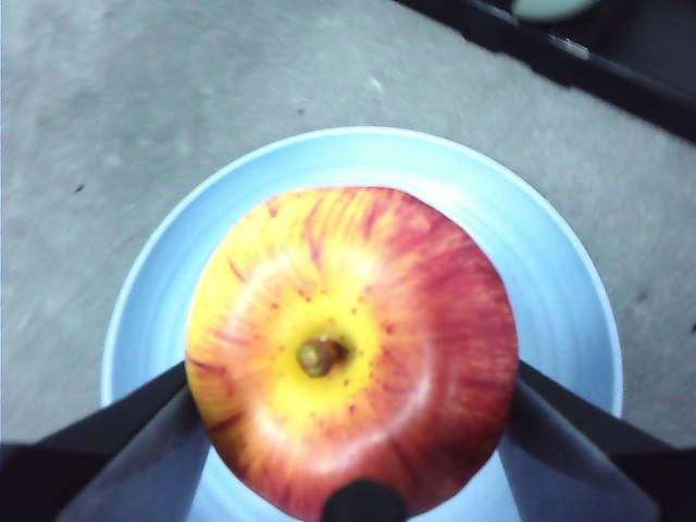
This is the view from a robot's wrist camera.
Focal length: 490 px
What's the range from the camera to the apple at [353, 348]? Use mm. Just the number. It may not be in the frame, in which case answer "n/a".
90
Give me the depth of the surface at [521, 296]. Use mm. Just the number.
218
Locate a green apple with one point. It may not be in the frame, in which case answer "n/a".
n/a
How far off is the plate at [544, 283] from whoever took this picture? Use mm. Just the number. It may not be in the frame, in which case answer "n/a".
213
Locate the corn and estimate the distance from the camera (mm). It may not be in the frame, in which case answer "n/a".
n/a
